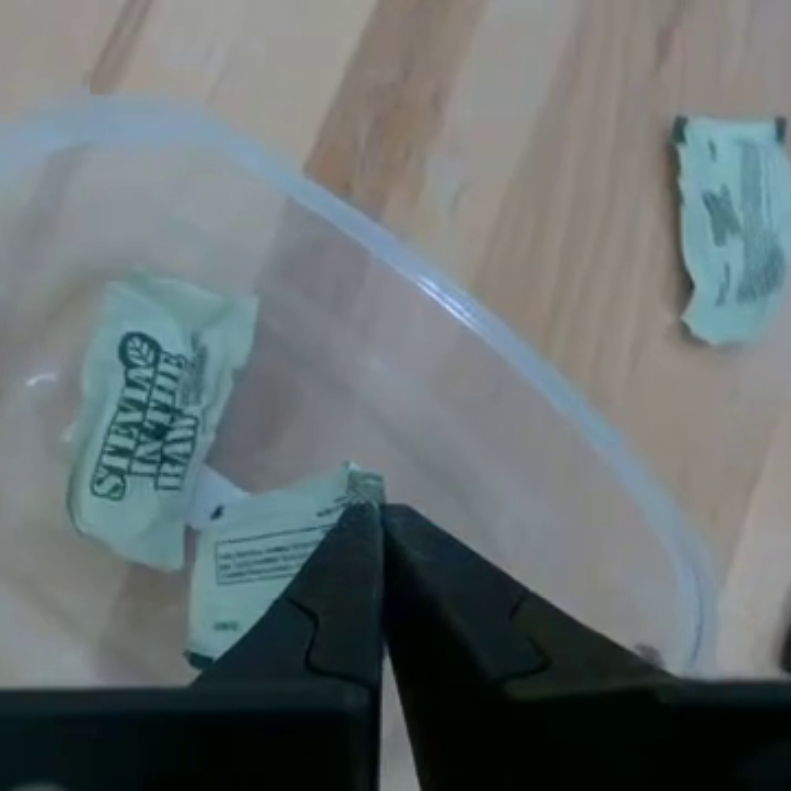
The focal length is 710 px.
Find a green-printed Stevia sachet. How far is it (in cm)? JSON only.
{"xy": [157, 414], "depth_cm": 13.6}
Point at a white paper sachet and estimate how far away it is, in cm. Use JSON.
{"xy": [266, 576], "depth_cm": 11.9}
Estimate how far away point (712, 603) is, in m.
0.178
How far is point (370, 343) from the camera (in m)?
0.156
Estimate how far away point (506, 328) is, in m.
0.163
